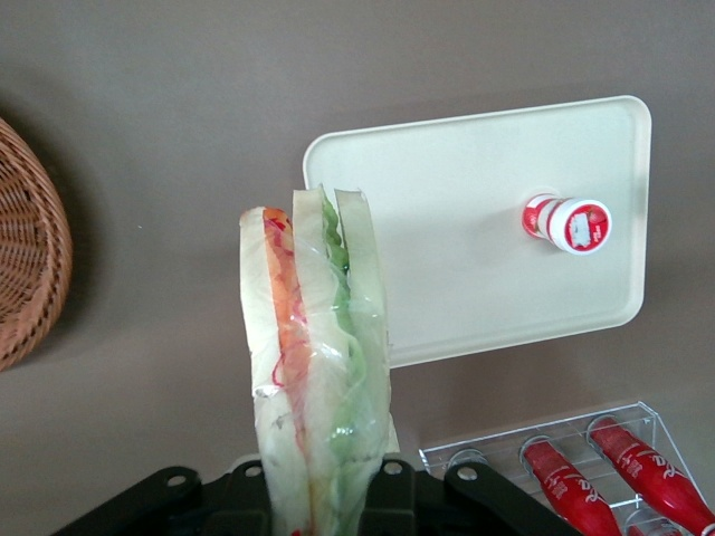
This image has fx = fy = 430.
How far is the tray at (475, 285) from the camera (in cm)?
49.3
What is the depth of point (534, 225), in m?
0.46
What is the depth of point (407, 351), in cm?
50.6
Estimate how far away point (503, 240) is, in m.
0.48
